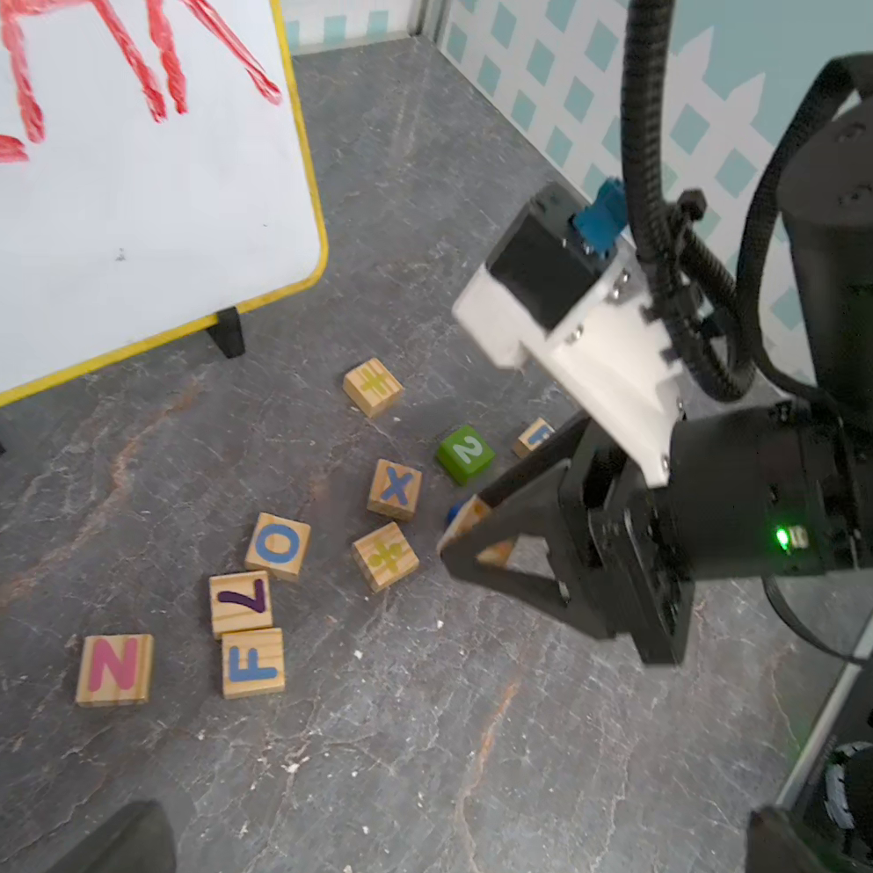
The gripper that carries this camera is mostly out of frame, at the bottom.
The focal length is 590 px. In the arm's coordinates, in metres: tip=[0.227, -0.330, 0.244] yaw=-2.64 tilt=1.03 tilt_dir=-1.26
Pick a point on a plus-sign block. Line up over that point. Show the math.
Plus-sign block: pixel (388, 560)
Going straight down, the gripper lands at: (308, 867)
Error right in the image ~ 0.028 m
Error up in the image ~ 0.151 m
Image right, in the arm's axes = (cos(yaw), sin(yaw)) = (cos(-2.64), sin(-2.64)) = (-0.877, -0.481)
Image up, in the arm's axes = (-sin(yaw), cos(yaw)) = (0.481, -0.877)
Move = error right * image right + error up * image up = 0.028 * (-0.877, -0.481) + 0.151 * (0.481, -0.877) = (0.048, -0.146) m
Target = tip + move = (0.227, -0.330) + (0.048, -0.146) = (0.275, -0.476) m
Length of the move = sqrt(0.048**2 + (-0.146)**2) = 0.154 m
Lined up before moving (within 0.02 m)? 0.154 >= 0.02, so no
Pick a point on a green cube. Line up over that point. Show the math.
Green cube: pixel (464, 454)
Going straight down, the gripper lands at: (308, 867)
Error right in the image ~ 0.077 m
Error up in the image ~ 0.232 m
Image right, in the arm's axes = (cos(yaw), sin(yaw)) = (cos(-2.64), sin(-2.64)) = (-0.877, -0.481)
Image up, in the arm's axes = (-sin(yaw), cos(yaw)) = (0.481, -0.877)
Move = error right * image right + error up * image up = 0.077 * (-0.877, -0.481) + 0.232 * (0.481, -0.877) = (0.044, -0.241) m
Target = tip + move = (0.227, -0.330) + (0.044, -0.241) = (0.271, -0.571) m
Length of the move = sqrt(0.044**2 + (-0.241)**2) = 0.245 m
Lined up before moving (within 0.02 m)? 0.245 >= 0.02, so no
